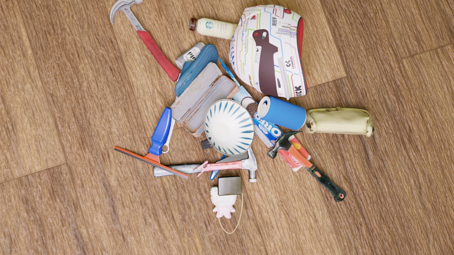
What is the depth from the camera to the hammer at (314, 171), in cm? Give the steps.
Edges: (274, 146), (346, 194)
True span across the view ≈ 28.9 cm
Span in pixels = sqrt((346 - 274)^2 + (194 - 146)^2) = 87 px
Focal length ≈ 330 px
Distance from the camera = focal length * true span / span in pixels = 330 * 28.9 / 87 = 109.6 cm
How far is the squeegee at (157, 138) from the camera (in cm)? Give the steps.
Edges: (115, 146), (188, 176)
True span across the view ≈ 24.2 cm
Span in pixels = sqrt((188 - 115)^2 + (176 - 146)^2) = 79 px
Distance from the camera = focal length * true span / span in pixels = 330 * 24.2 / 79 = 101.1 cm
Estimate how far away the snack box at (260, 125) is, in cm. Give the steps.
Edges: (236, 82), (281, 134)
True span across the view ≈ 22.9 cm
Span in pixels = sqrt((281 - 236)^2 + (134 - 82)^2) = 69 px
Distance from the camera = focal length * true span / span in pixels = 330 * 22.9 / 69 = 109.5 cm
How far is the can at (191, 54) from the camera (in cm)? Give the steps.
Edges: (177, 65), (204, 45)
True span across the view ≈ 11.4 cm
Span in pixels = sqrt((204 - 177)^2 + (65 - 45)^2) = 34 px
Distance from the camera = focal length * true span / span in pixels = 330 * 11.4 / 34 = 110.6 cm
